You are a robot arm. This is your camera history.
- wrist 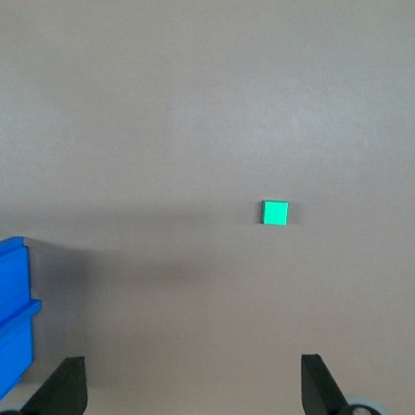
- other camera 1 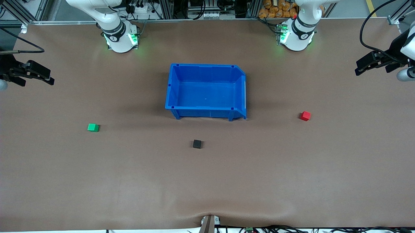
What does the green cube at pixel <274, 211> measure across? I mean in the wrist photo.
3.9 cm.

